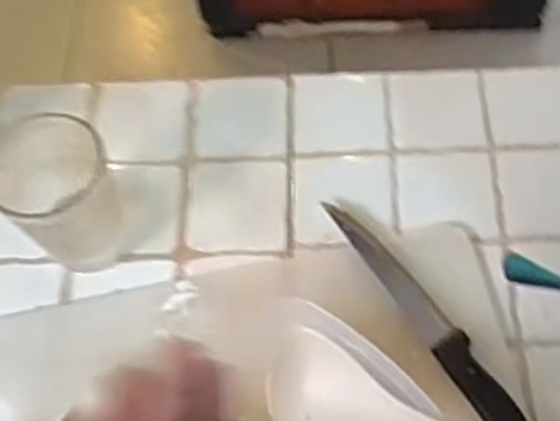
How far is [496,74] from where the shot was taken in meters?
0.676

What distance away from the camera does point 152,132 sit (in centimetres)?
67.7

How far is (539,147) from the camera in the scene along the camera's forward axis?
63.8 centimetres

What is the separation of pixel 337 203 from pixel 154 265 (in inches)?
5.80

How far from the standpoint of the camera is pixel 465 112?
65.8cm

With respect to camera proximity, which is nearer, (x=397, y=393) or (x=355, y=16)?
(x=397, y=393)

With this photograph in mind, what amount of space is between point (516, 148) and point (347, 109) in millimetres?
145

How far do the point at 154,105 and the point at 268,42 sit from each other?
1196 millimetres

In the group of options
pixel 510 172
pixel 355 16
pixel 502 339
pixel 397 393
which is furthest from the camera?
pixel 355 16

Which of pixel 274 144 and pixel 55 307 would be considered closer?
pixel 55 307

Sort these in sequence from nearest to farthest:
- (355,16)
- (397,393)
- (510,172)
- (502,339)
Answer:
(397,393)
(502,339)
(510,172)
(355,16)

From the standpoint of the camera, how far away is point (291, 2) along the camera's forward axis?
175.7 cm

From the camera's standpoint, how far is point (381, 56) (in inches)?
72.85

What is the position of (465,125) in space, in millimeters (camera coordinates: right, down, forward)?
(156, -72, 653)

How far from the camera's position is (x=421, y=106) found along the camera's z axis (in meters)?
0.665

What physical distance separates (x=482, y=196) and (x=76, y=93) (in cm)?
34.6

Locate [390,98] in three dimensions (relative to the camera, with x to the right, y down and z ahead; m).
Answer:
(0.095, -0.096, 0.671)

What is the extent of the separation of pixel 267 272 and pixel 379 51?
1330mm

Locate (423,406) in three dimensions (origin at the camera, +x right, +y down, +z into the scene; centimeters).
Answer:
(8.7, 11.7, 47.5)

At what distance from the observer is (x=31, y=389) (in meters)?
0.578

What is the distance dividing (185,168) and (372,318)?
0.199 meters

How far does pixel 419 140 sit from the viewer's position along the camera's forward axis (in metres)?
0.652
